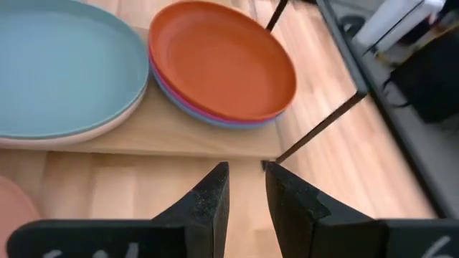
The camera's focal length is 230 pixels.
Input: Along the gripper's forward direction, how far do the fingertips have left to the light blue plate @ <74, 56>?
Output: about 19.1 centimeters
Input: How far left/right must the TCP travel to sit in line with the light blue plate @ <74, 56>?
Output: left by 19.4 centimeters
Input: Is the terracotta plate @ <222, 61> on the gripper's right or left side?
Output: left
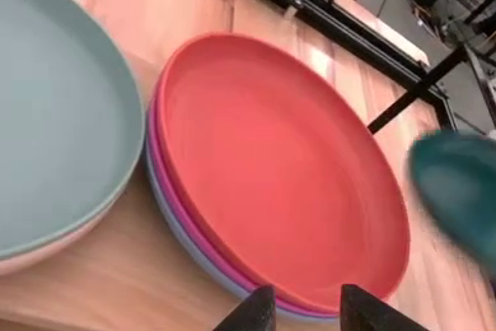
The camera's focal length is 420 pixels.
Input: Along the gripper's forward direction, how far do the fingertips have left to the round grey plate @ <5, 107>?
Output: about 12.8 centimeters
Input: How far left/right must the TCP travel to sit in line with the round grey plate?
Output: left by 15.2 centimeters
